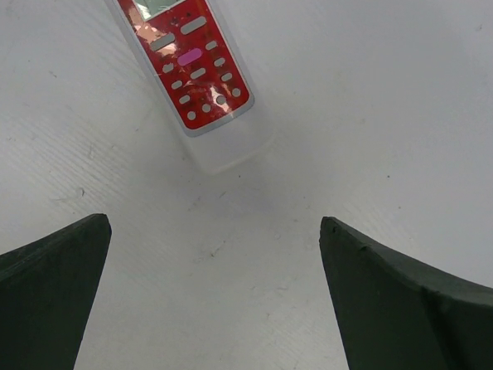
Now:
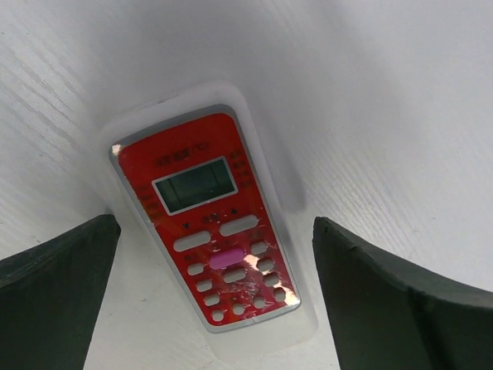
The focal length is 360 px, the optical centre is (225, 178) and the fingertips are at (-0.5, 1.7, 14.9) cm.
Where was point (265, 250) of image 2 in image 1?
[216, 46]
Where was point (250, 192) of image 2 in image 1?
out of view
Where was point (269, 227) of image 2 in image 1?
[215, 26]
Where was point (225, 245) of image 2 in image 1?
[187, 44]
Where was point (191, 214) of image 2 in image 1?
[159, 19]
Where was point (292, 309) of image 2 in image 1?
[248, 107]
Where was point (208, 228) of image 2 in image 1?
[172, 30]
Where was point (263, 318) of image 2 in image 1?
[228, 119]
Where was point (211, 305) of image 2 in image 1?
[185, 104]
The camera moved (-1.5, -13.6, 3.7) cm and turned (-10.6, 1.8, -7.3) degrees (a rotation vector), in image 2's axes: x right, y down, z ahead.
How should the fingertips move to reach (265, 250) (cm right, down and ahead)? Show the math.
In image 1: (216, 46)
Lens distortion: small
Without the rotation = (216, 46) rotated by (10.6, -1.8, 7.3) degrees = (226, -37)
Disparity in y = -37 − 250 = -287 px
Pixels from centre = -37 − 178 = -215 px
Depth = (focal length × move down − pixels from centre × move ahead) / disparity = (360 × (-13.6) − (-215) × 3.7) / (-287) = (-4896 − (-795.5)) / (-287) = -4100.5 / (-287) = 14.3 cm
Right of the camera = (x − centre x) × depth / focal length = (265 − 225) × 14.3 / 360 = 1.6 cm
Down from the camera = (y − centre y) × depth / focal length = (250 − 178) × 14.3 / 360 = 2.9 cm
Offset = (right, down, depth) − fingertips = (1.6, 2.9, 14.3) − (-0.5, 1.7, 14.9) = (2.1, 1.2, -0.6) cm
Would closing now pinch that exact spot? maybe
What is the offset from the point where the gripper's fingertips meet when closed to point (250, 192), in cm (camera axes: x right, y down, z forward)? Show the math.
In image 1: out of view, so can't triangulate
Depth ≈ 13.2 cm
Right of the camera = (x − centre x) × depth / focal length = (250 − 225) × 13.2 / 360 = 0.9 cm
Down from the camera = (y − centre y) × depth / focal length = (192 − 178) × 13.2 / 360 = 0.5 cm
Offset = (right, down, depth) − fingertips = (0.9, 0.5, 13.2) − (-0.5, 1.7, 14.9) = (1.4, -1.2, -1.7) cm
Would closing now pinch that exact spot? no
